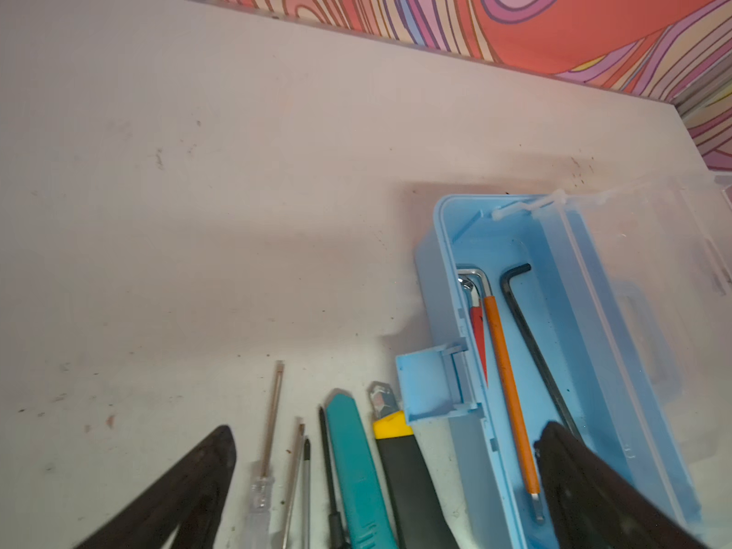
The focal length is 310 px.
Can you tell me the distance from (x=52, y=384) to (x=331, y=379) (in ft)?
0.604

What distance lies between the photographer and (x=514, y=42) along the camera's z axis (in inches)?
18.00

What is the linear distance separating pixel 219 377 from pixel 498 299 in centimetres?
26.1

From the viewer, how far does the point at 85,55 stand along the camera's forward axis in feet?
1.012

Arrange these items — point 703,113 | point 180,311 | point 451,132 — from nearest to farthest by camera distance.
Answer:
point 180,311 → point 451,132 → point 703,113

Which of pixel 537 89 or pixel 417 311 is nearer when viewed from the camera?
pixel 417 311

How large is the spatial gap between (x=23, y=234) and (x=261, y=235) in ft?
0.545

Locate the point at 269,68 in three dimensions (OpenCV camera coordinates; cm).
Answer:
(-10.8, -21.8, 35.1)

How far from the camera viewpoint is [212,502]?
0.087 meters

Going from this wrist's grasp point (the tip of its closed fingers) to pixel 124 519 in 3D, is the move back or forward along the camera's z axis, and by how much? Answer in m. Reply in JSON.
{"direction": "back", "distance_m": 0.030}

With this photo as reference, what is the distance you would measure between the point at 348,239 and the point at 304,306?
7.3 centimetres

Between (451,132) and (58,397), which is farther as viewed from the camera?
(451,132)

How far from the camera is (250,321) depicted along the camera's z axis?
0.256 metres

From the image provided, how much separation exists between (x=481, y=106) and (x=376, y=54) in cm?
15.5

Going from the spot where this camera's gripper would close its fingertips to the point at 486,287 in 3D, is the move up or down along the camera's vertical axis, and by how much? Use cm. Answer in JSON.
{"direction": "up", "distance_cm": 3.7}

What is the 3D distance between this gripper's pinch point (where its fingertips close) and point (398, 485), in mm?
164

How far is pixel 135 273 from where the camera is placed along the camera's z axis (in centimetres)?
25.1

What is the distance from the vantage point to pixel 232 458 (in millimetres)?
100

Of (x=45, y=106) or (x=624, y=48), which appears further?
(x=624, y=48)

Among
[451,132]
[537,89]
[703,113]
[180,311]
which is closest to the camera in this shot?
[180,311]

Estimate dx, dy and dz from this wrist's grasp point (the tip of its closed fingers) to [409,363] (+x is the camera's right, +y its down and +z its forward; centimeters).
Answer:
(3.0, 1.7, 14.9)

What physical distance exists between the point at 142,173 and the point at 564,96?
57.4 centimetres

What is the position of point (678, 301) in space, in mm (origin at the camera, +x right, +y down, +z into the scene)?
(398, 32, 364)

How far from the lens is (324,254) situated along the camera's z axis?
0.288 metres

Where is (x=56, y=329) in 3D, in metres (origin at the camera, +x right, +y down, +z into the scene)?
(-0.215, 0.036, 0.229)

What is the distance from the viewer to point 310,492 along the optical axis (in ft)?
0.743

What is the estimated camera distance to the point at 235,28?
0.363m
